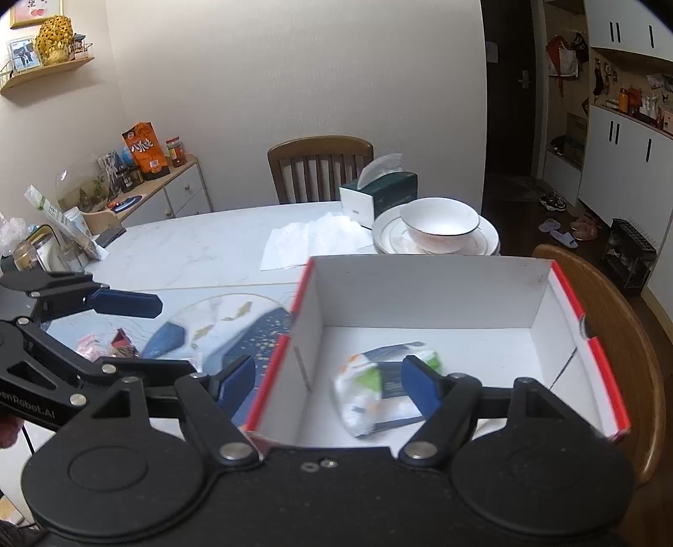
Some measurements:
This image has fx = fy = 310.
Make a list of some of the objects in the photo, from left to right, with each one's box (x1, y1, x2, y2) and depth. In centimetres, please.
1. glass jar: [60, 241, 84, 272]; 60.1 cm
2. wooden chair: [82, 209, 121, 236]; 80.3 cm
3. orange snack bag: [122, 122, 170, 180]; 102.2 cm
4. glass jar: [166, 137, 187, 167]; 118.1 cm
5. white cardboard box: [247, 255, 630, 454]; 34.6 cm
6. white paper napkin: [260, 213, 373, 271]; 56.9 cm
7. wooden chair: [268, 135, 374, 204]; 119.5 cm
8. white plastic snack packet: [333, 342, 442, 437]; 26.9 cm
9. green tissue box: [339, 171, 418, 228]; 56.1 cm
10. white plate: [372, 205, 500, 255]; 48.0 cm
11. white bowl: [400, 197, 480, 254]; 44.8 cm
12. slipper: [538, 218, 561, 233]; 185.4 cm
13. slipper: [550, 230, 579, 249]; 169.6 cm

